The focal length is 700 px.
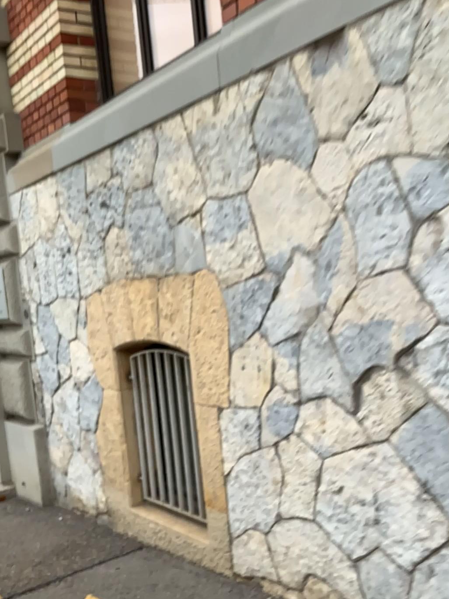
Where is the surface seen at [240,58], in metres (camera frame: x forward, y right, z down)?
(2.98, 0.07, -0.99)

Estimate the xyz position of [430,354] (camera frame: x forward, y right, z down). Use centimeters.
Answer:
(232, 68, 18)

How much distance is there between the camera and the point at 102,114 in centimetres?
396

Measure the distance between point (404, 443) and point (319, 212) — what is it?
2.94 feet

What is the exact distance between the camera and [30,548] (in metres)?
4.24

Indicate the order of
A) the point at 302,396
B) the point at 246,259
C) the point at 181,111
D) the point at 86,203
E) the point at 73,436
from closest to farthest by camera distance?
1. the point at 302,396
2. the point at 246,259
3. the point at 181,111
4. the point at 86,203
5. the point at 73,436

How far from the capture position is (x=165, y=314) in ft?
12.2

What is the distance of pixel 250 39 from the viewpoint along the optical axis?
2928 mm

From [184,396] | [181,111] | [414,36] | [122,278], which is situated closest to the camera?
[414,36]

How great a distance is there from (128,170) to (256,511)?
76.0 inches

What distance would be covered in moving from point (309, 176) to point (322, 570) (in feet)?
5.22

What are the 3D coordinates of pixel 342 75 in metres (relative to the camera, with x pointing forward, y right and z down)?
(2.53, 0.41, -0.79)

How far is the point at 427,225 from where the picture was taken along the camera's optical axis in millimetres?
2276

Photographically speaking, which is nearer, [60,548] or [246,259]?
[246,259]

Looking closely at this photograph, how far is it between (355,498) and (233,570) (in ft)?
3.37

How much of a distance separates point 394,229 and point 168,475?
7.41 ft

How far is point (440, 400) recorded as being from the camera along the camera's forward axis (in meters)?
2.30

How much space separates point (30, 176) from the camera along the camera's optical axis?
4.87 metres

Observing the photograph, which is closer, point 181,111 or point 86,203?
point 181,111

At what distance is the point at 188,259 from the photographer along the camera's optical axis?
3.48 meters

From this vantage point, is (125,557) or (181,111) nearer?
(181,111)

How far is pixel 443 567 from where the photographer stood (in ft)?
7.69

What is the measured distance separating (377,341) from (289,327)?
18.9 inches
